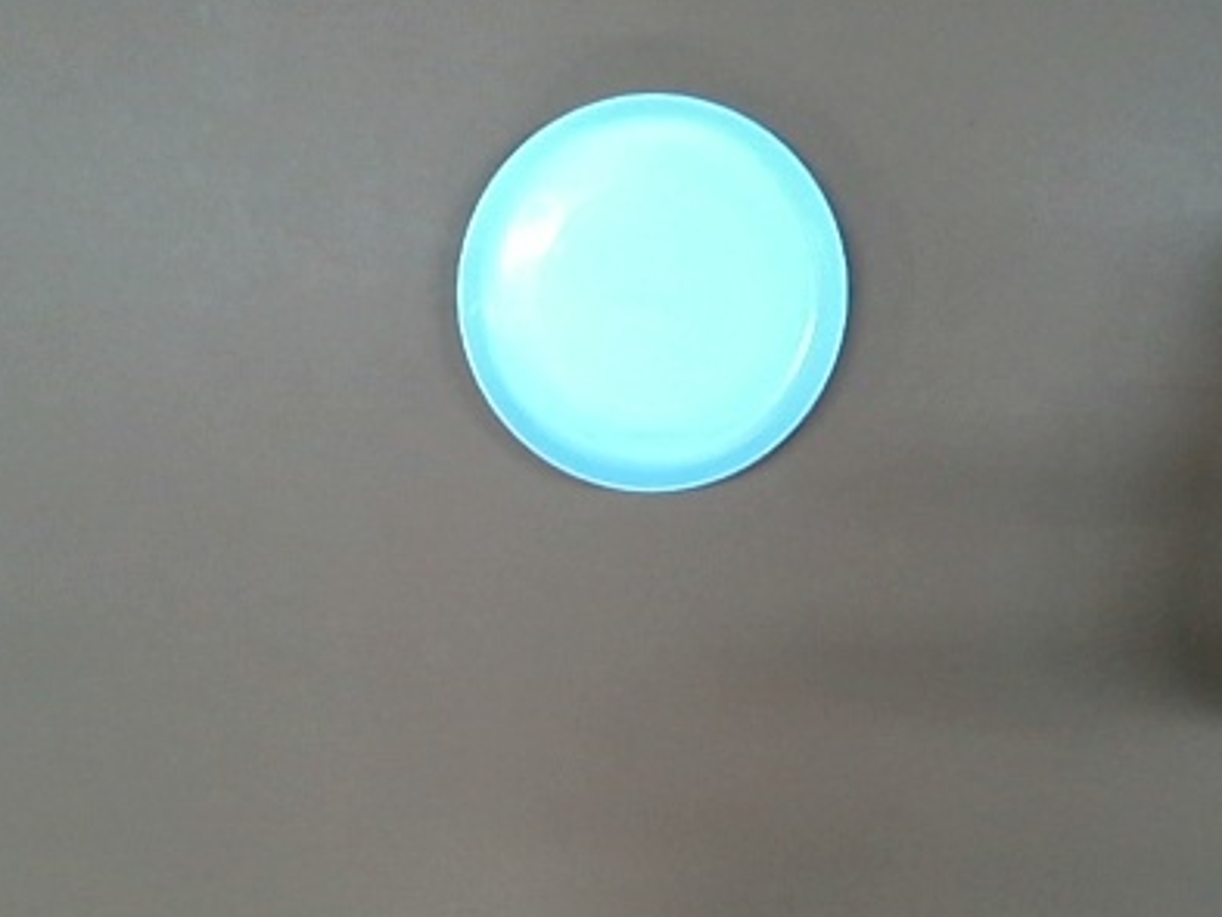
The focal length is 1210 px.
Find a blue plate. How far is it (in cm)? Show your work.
Pixel: (648, 259)
Edges: (652, 94), (652, 489)
Apparent size = 489 − 94 = 395 px
Real size ≈ 18.5 cm
Depth = focal length × real size ÷ apparent size = 1210 × 18.5 ÷ 395 = 56.7 cm
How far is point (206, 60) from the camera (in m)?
0.572
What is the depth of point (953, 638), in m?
0.618
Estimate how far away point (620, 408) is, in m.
0.595
